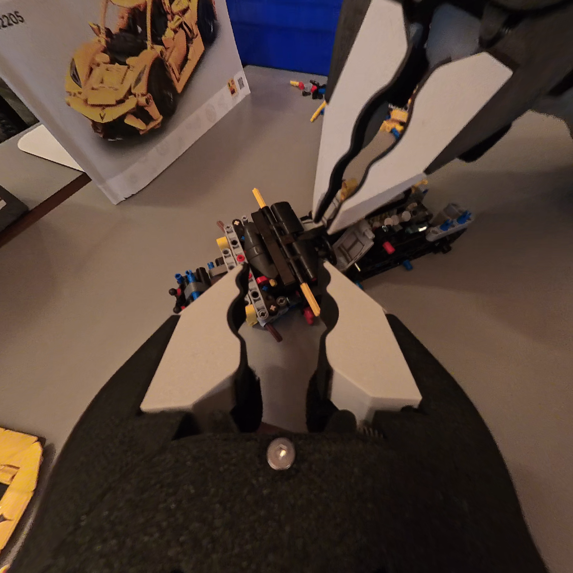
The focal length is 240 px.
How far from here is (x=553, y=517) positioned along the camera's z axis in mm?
127

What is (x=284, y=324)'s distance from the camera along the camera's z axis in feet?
0.606

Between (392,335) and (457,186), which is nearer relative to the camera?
(392,335)

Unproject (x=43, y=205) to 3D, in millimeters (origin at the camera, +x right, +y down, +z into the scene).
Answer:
(-263, -88, 261)

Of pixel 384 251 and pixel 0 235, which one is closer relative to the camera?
pixel 384 251

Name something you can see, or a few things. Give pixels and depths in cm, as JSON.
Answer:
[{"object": "blue bin", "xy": [279, 31], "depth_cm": 36.0}, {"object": "grey table", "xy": [93, 279], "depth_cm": 21.2}, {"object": "partly built brick car chassis", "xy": [403, 238], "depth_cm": 18.7}, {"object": "yellow booklet", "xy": [15, 480], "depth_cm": 13.7}]

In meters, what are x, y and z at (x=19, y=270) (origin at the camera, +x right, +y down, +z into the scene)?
(-0.243, -0.015, 0.219)

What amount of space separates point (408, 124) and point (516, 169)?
25.1 cm

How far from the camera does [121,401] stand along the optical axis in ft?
0.207

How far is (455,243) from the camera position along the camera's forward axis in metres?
0.216

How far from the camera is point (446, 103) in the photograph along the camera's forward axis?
101 mm

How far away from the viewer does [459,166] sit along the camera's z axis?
0.877 ft

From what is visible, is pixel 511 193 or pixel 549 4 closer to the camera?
pixel 549 4

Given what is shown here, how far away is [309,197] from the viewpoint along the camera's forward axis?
252 millimetres

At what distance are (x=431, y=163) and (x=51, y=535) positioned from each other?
6.47 inches

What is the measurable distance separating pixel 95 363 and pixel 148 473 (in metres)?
0.172

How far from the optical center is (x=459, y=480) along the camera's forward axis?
49mm

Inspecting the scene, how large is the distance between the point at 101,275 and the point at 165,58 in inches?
9.09
